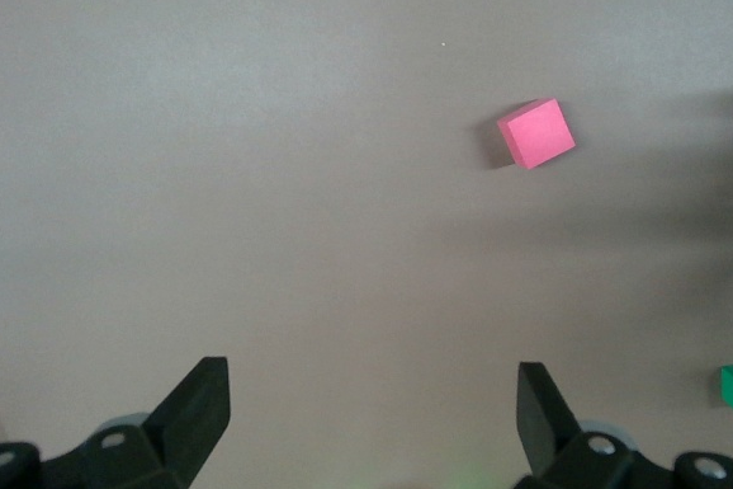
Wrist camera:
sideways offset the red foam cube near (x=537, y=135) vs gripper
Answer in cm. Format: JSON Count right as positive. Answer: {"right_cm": 15.7}
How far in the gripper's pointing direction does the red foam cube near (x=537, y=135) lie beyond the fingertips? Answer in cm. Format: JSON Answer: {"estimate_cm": 39.3}
